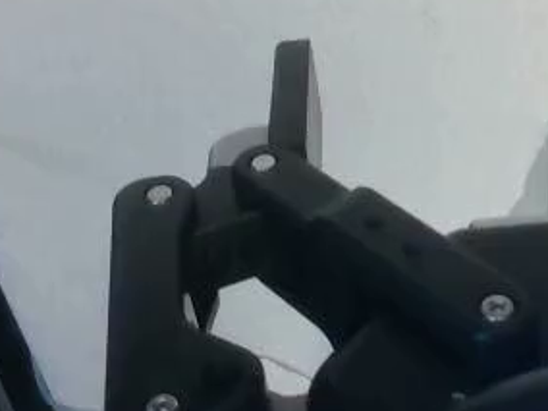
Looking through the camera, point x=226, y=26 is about 66.2 cm away.
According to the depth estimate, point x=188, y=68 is 68.6 cm from the camera.
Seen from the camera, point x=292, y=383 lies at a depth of 88.9 cm.
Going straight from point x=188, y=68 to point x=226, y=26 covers 4.0 cm.
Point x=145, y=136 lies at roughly 72.8 cm from the camera.
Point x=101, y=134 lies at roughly 72.9 cm from the camera.
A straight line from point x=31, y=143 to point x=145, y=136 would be 7.1 cm long.
